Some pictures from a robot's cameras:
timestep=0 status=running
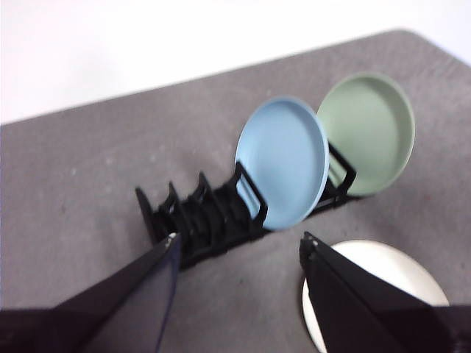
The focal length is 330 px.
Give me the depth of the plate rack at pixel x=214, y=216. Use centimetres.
Around 55.2 cm.

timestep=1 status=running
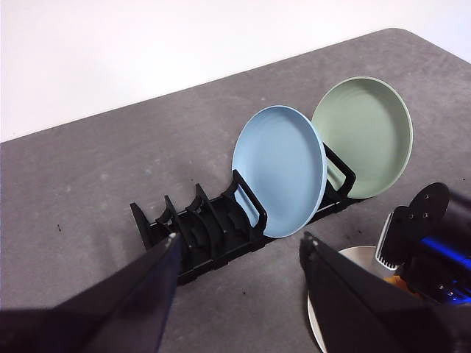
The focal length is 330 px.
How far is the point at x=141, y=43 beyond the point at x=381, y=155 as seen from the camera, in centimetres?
Around 17.8 cm.

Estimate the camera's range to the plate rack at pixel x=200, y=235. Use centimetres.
Around 53.4 cm.

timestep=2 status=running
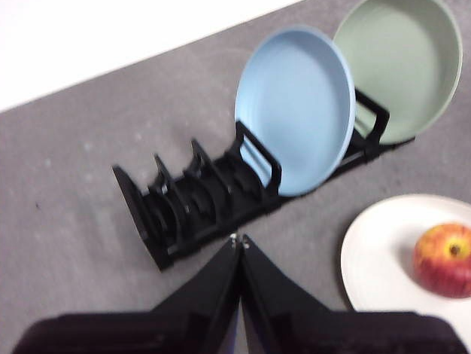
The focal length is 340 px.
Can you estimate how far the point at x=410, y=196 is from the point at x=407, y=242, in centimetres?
Around 6.0 cm.

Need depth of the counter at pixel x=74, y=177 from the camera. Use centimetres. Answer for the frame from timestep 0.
Around 62.3 cm.

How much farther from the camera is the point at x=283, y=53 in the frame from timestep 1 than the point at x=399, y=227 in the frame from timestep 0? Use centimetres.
34.6 cm.

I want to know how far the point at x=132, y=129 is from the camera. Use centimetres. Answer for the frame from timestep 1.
Around 73.6 cm.

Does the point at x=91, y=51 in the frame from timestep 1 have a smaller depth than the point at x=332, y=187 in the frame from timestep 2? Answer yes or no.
No.

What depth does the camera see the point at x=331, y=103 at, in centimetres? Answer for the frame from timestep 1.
Around 59.2 cm.

